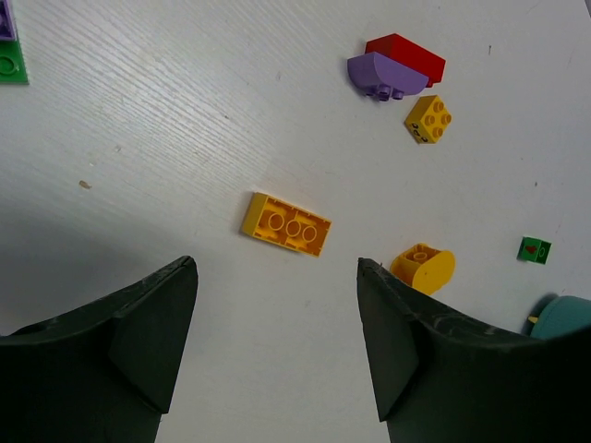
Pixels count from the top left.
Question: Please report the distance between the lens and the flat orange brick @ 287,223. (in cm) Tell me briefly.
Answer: The range from the camera to the flat orange brick @ 287,223 is 27.4 cm.

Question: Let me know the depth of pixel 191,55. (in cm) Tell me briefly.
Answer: Looking through the camera, pixel 191,55 is about 23.5 cm away.

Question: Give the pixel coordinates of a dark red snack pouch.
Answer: The camera can't see the dark red snack pouch from here.

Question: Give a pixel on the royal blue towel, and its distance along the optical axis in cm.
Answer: I don't see the royal blue towel anywhere in the frame.

